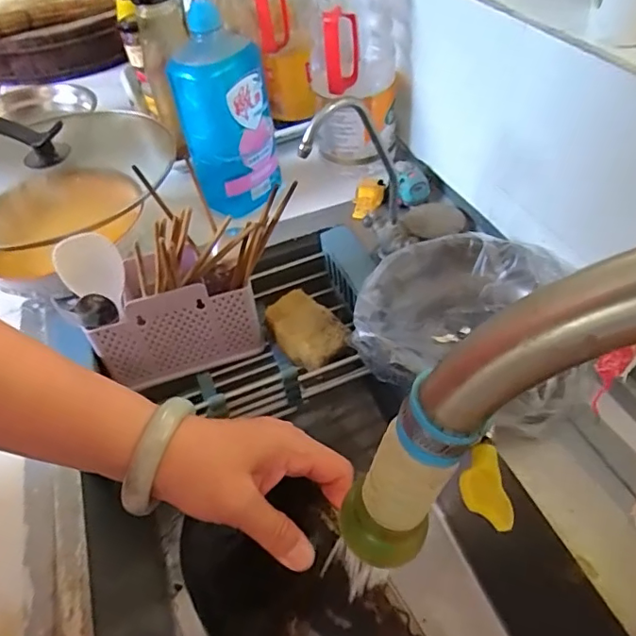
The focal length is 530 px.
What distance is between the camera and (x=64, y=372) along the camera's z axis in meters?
0.312

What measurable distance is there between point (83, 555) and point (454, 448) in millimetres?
384

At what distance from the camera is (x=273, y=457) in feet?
1.033

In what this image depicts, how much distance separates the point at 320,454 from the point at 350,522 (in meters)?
0.085

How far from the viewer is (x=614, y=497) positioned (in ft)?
1.380

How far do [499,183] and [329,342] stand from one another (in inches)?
11.57

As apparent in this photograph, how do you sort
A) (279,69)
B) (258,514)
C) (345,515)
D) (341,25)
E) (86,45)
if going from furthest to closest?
1. (86,45)
2. (279,69)
3. (341,25)
4. (258,514)
5. (345,515)

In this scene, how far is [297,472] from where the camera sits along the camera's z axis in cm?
32.2

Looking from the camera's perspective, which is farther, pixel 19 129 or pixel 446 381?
pixel 19 129

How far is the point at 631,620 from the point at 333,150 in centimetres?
61.4

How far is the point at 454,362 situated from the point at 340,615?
0.669ft

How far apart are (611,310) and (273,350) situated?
541 millimetres

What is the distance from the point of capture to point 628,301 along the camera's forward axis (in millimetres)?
131

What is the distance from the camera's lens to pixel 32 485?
480 mm

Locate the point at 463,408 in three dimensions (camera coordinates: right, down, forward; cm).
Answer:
(4.6, 2.8, 16.7)

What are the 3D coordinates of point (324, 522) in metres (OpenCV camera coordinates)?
(0.004, 0.125, 0.327)

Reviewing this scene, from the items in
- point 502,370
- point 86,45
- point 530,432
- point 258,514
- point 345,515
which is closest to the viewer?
point 502,370

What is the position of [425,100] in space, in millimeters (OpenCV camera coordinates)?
(147, -299, 732)

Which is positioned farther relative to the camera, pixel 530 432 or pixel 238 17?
pixel 238 17

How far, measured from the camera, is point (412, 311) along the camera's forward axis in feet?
1.786

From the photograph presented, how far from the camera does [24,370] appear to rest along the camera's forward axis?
0.305 m

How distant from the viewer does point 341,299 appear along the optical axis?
70.4 centimetres

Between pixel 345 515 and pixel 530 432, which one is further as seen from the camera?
pixel 530 432
